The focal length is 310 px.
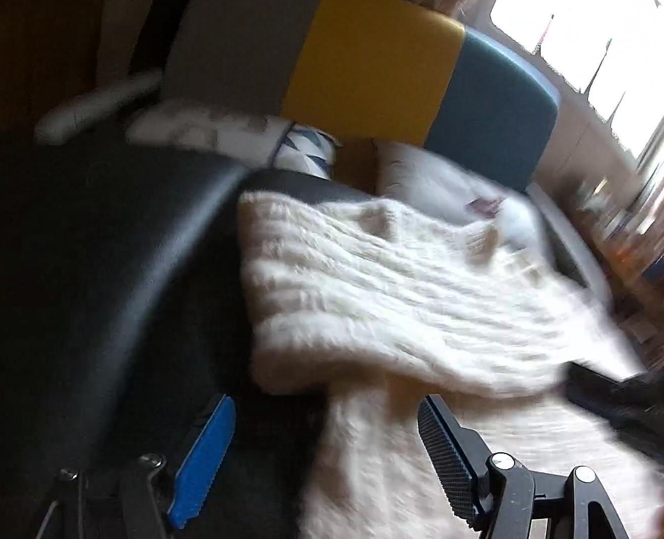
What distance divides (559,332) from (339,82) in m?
0.701

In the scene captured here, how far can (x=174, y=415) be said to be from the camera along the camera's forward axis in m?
0.132

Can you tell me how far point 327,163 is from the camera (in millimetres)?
645

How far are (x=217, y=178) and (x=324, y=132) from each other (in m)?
0.506

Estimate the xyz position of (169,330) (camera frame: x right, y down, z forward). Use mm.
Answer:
(-99, 35, 168)

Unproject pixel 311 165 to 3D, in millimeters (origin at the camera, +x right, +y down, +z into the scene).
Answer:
(-38, -201, 571)

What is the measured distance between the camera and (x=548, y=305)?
11.69 inches

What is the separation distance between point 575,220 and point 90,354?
1.395 metres

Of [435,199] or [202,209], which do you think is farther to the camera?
[435,199]

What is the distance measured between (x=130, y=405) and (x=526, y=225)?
85.2 cm

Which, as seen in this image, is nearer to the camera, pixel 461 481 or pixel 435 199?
pixel 461 481

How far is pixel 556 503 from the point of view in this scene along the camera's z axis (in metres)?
0.049

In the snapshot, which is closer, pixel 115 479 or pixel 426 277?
pixel 115 479

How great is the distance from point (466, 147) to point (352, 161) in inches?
12.43

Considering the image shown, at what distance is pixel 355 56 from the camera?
631 millimetres

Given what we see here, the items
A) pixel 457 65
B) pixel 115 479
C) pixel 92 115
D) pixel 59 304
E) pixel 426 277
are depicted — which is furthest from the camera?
pixel 457 65

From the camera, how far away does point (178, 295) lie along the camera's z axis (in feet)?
0.611

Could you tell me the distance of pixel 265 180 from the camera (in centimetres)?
30.4

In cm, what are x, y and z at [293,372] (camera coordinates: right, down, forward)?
(-2.0, 5.2, 15.0)

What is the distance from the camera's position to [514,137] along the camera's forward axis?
71.7 cm

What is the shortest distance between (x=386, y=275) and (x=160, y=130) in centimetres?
54.0

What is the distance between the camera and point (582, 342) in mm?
278

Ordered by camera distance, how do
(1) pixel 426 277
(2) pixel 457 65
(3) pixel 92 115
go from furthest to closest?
(2) pixel 457 65
(3) pixel 92 115
(1) pixel 426 277
